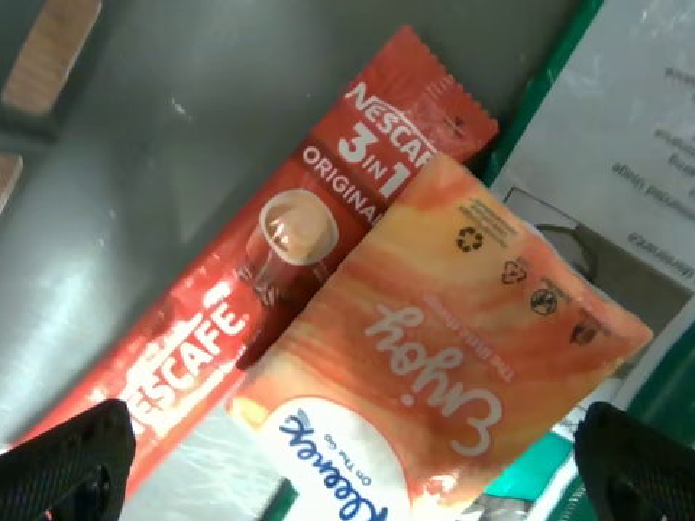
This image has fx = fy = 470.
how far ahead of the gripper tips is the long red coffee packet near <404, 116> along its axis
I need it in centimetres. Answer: About 4.0 centimetres.
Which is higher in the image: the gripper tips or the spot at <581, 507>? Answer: The gripper tips.
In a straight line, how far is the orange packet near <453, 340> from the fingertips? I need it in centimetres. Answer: About 2.8 centimetres.
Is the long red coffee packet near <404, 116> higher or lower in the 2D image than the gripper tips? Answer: Higher.
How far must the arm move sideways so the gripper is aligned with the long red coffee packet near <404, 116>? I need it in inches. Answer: Right: 0.5 inches.
